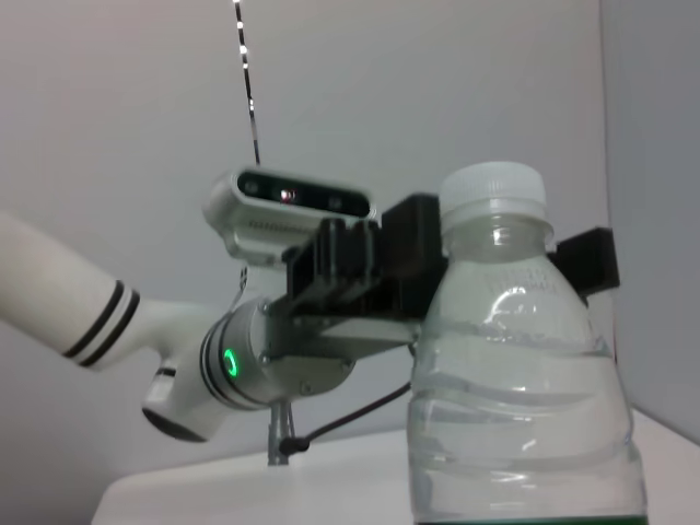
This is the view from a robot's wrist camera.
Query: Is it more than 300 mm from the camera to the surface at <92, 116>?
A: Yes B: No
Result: A
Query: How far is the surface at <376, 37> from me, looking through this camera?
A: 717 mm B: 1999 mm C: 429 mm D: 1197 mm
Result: A
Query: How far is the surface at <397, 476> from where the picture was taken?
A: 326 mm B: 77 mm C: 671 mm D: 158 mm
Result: C
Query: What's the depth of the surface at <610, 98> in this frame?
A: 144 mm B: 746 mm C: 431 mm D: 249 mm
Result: B
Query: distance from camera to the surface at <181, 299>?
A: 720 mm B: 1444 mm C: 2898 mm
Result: A
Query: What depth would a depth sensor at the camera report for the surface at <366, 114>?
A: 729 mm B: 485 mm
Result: A
